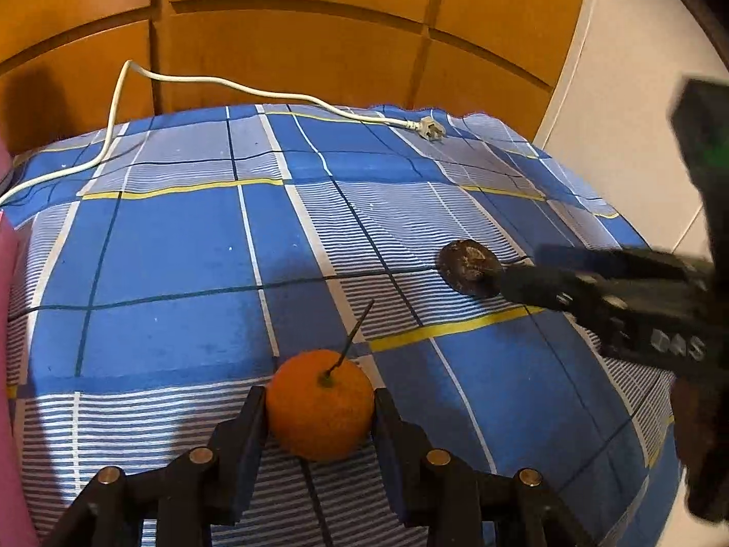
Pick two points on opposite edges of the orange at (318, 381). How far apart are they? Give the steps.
Physical span ≈ 3.5 cm
Edges: (269, 382), (370, 381)
Span in pixels = √((370 - 269)² + (382 - 381)²) = 101 px
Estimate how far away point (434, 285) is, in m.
0.183
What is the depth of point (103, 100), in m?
0.274
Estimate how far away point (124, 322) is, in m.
0.134
